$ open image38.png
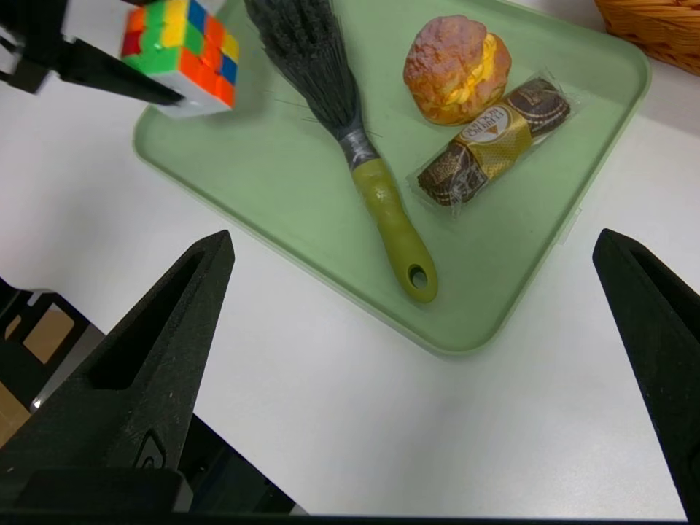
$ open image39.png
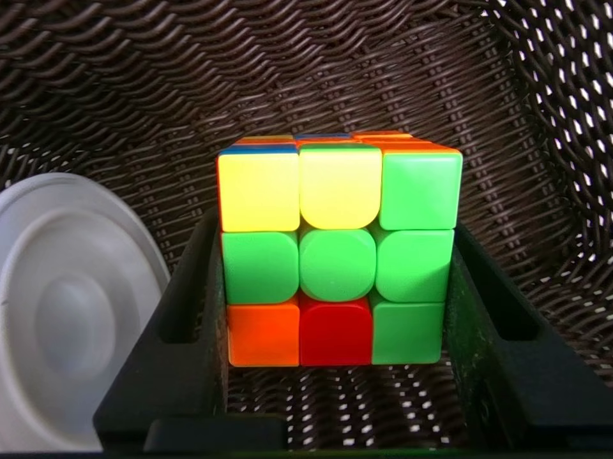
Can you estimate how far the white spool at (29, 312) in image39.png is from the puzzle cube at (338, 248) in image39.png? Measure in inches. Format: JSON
{"result_in": 3.5}
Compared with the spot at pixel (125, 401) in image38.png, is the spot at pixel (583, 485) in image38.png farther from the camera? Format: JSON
{"result": true}
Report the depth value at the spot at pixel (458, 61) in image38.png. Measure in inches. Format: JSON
{"result_in": 12.8}
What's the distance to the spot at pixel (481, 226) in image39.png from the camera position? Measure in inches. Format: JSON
{"result_in": 7.4}
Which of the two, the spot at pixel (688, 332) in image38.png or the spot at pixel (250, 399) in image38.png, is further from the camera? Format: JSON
{"result": "spot at pixel (250, 399) in image38.png"}
